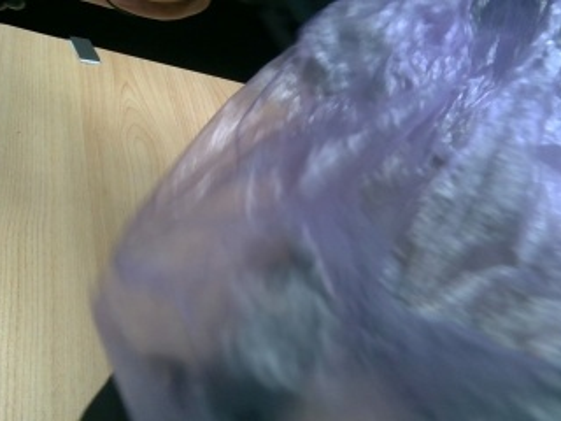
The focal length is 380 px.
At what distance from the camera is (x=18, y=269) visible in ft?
0.756

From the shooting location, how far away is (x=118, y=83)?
418mm

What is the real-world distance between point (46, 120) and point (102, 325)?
207 mm

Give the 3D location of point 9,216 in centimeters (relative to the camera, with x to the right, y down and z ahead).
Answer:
(-17.7, 0.4, 25.3)

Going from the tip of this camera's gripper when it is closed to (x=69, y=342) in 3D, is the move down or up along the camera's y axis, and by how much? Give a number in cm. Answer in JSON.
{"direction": "down", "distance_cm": 6.5}

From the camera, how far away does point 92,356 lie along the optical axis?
21.2 cm

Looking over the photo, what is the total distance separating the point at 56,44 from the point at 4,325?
33.8 cm

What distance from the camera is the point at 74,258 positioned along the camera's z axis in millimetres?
250

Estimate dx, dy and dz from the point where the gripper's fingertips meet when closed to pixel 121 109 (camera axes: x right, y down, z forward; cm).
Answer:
(-17.2, -11.0, 27.5)

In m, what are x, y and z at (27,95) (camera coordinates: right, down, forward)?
(-0.224, -0.102, 0.343)

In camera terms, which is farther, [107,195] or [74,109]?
[74,109]

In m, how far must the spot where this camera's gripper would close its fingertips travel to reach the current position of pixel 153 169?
0.268

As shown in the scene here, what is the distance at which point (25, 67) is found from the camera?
0.369 meters

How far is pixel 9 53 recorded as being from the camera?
1.229 feet

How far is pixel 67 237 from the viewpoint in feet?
0.850

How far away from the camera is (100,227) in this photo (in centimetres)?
27.7

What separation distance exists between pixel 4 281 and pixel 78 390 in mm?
79

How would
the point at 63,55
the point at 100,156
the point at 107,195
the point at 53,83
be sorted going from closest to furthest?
1. the point at 107,195
2. the point at 100,156
3. the point at 53,83
4. the point at 63,55

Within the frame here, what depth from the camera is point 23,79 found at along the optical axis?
1.169ft

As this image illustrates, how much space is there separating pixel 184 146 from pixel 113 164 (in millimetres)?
81

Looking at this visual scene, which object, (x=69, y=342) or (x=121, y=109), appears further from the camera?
(x=121, y=109)

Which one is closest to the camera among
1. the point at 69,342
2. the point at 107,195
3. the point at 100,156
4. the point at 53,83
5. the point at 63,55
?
the point at 69,342

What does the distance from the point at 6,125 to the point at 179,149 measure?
0.140 meters

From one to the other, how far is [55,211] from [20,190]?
2.9cm

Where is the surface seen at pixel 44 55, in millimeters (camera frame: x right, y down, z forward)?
(-242, -160, 397)

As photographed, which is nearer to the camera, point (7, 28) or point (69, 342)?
point (69, 342)
